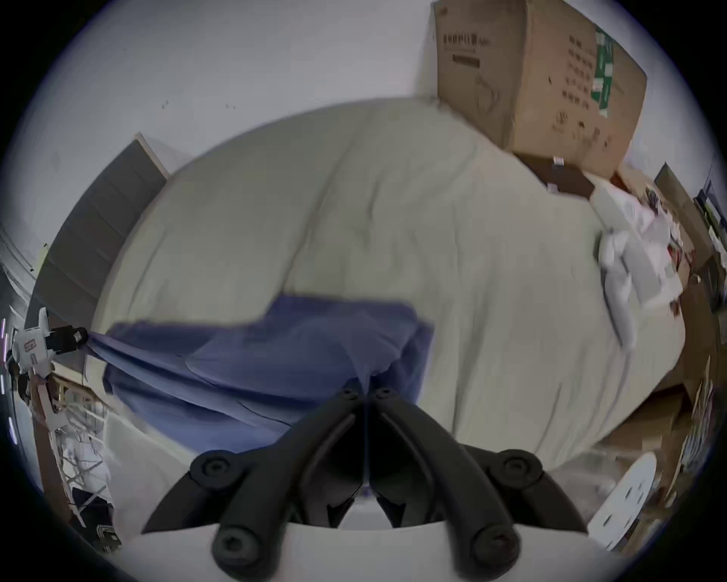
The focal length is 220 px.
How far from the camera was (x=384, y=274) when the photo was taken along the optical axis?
249mm

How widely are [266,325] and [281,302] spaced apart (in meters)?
0.033

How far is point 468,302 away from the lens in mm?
219

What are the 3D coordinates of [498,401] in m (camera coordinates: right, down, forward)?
(0.132, 0.108, 0.167)

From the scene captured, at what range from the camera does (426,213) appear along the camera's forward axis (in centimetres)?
28.7

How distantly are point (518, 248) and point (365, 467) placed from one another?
0.994 feet

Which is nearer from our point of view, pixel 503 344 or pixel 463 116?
pixel 503 344

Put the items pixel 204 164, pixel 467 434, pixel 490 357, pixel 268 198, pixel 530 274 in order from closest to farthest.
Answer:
pixel 467 434
pixel 490 357
pixel 530 274
pixel 268 198
pixel 204 164

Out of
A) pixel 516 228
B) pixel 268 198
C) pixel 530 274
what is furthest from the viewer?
pixel 268 198

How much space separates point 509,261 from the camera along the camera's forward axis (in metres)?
0.235

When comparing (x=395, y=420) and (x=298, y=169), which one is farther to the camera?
(x=298, y=169)

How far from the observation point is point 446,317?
21.5 cm

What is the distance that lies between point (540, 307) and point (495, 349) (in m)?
0.088

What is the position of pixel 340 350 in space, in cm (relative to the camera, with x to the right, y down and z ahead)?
(-2.1, 5.5, 19.6)

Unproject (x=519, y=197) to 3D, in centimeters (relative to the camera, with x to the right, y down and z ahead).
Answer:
(27.2, -16.3, 28.8)

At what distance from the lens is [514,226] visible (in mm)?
260

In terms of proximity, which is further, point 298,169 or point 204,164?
point 204,164

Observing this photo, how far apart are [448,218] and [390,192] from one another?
10.1cm

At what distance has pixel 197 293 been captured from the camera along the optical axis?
28.2cm

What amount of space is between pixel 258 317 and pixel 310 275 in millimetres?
84

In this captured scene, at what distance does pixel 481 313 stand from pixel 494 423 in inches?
4.60

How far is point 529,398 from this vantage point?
0.527 feet

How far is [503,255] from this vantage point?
0.240 meters
